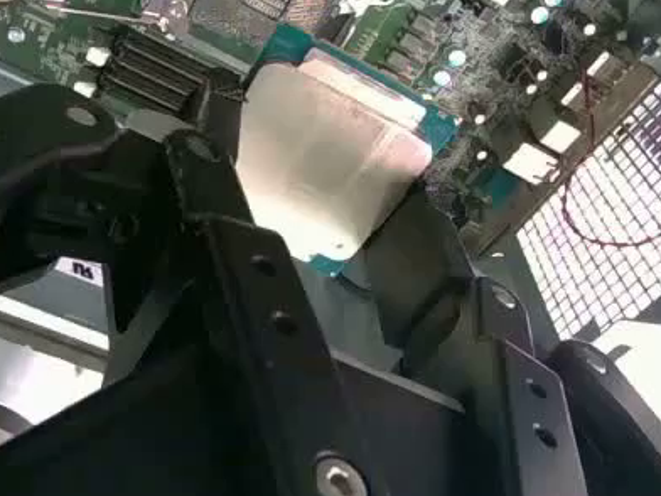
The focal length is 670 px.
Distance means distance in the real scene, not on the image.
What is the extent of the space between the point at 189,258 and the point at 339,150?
2.44 inches

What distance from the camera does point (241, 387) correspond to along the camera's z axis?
7.0 centimetres

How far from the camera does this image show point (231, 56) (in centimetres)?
31.6

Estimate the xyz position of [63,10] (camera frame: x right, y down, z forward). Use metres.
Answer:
(-0.126, -0.112, 0.299)

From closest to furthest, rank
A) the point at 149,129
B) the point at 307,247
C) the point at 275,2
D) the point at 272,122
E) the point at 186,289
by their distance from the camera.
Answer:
the point at 186,289, the point at 149,129, the point at 272,122, the point at 307,247, the point at 275,2

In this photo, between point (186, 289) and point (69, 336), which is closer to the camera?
point (186, 289)

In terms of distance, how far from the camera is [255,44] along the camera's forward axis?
0.31 metres

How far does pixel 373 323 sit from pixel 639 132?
14.9 cm

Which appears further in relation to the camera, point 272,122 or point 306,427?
point 272,122

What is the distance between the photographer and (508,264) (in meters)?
0.35

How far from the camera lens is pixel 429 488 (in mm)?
79

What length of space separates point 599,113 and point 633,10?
0.163ft

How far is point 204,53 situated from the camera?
314 millimetres

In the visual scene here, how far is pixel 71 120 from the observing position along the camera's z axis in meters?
0.10

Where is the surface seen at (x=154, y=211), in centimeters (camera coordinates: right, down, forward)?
(-2.7, -0.6, 10.3)

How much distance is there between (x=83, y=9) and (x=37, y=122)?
9.51 inches

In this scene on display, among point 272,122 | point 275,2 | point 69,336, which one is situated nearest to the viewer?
point 272,122

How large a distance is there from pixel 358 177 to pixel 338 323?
185 mm

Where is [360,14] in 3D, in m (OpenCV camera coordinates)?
(0.014, -0.108, 0.304)

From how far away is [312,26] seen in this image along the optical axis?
0.31 meters

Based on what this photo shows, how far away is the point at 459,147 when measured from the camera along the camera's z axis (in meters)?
0.36

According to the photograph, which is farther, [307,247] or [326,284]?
[326,284]

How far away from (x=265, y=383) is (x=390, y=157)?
8.6 centimetres
